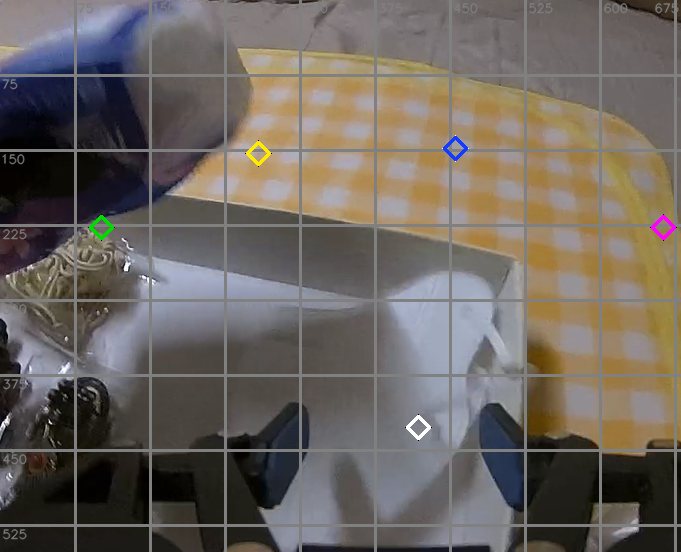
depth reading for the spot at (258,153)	35 cm
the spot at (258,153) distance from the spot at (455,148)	14 cm
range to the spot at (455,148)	35 cm
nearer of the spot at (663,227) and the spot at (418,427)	the spot at (418,427)
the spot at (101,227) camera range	28 cm
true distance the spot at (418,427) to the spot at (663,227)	24 cm
